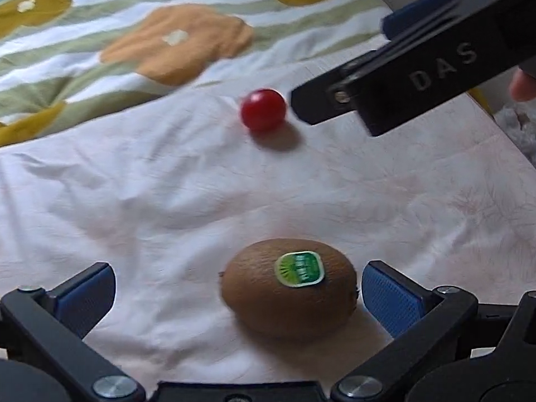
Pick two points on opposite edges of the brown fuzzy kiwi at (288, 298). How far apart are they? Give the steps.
Actual size ~ 4.8 cm
Opposite edges: (288, 238), (288, 341)
Size in pixels = 341 - 238 = 103 px
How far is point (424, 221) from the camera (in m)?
0.23
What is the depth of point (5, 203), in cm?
25.2
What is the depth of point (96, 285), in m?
0.13
